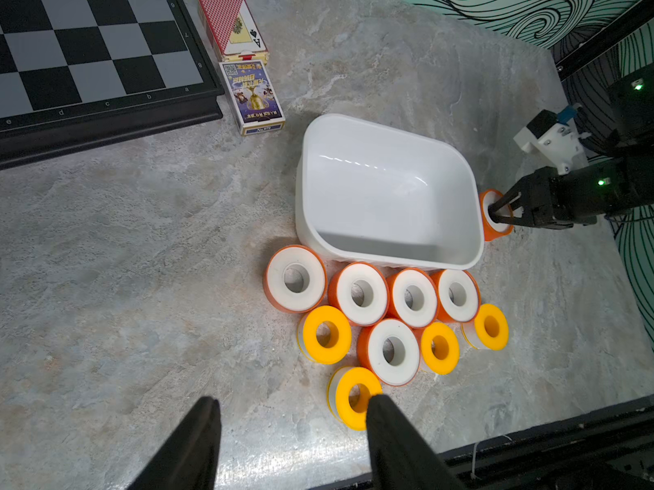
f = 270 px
1. Would the orange-sided roll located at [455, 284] sit on the left once the photo is rotated through 180 degrees?
yes
2. In a largest-first ranking, would it be wrong to place the orange-sided roll behind the white tub located at [387, 198]?
no
3. Could the robot's hand more easily wrap fully around the orange-sided roll than around the white tub located at [387, 198]?
yes
4. To tow the orange-sided roll toward the nearer side edge of the picture, do you pull it left?
no
